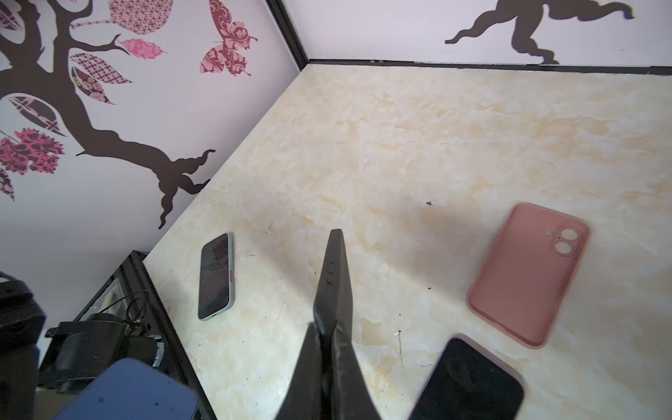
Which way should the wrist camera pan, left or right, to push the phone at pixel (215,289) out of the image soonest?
right
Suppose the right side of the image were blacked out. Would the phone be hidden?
no
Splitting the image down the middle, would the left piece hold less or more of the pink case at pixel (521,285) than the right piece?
less
